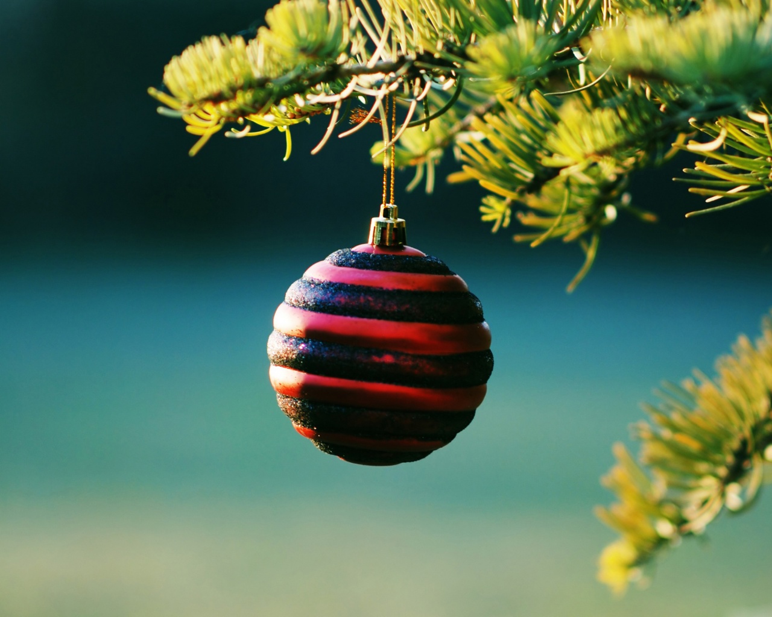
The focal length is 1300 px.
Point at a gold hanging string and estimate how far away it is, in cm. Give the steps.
Location: (385, 153)
Edge pixels: (385, 204), (386, 96)
Apparent span = sqrt((386 - 385)**2 + (204 - 96)**2) = 108 px
Actual span ~ 3.1 cm
Distance = focal length * actual span / apparent span = 1300 * 3.1 / 108 = 37.3 cm
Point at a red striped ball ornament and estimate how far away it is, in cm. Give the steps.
Location: (379, 351)
Edge pixels: (374, 464), (388, 205)
Apparent span = sqrt((388 - 374)**2 + (464 - 205)**2) = 259 px
Actual span ~ 6.8 cm
Distance = focal length * actual span / apparent span = 1300 * 6.8 / 259 = 34.1 cm
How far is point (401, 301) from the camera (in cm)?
33.6
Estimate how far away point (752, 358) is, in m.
0.26
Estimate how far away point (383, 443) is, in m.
0.34
